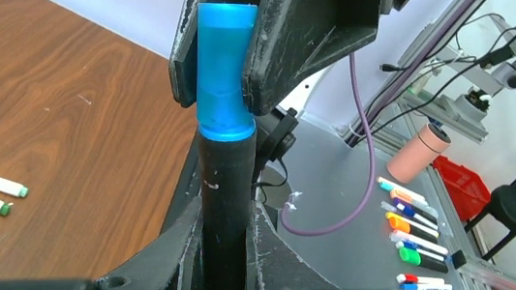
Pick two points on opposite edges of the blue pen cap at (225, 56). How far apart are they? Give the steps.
Actual size ≈ 3.4 cm
Endpoints: (224, 141), (227, 4)
Size in pixels = √((227 - 224)² + (141 - 4)²) = 137 px
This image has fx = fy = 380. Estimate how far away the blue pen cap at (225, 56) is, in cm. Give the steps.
Depth = focal length · actual size / size in pixels = 380 · 3.4 / 137 = 9.4 cm
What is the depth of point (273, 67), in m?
0.097
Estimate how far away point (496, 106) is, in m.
2.530
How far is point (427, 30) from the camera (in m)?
0.705
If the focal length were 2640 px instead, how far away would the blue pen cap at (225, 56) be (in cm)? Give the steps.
Depth = focal length · actual size / size in pixels = 2640 · 3.4 / 137 = 65.5 cm
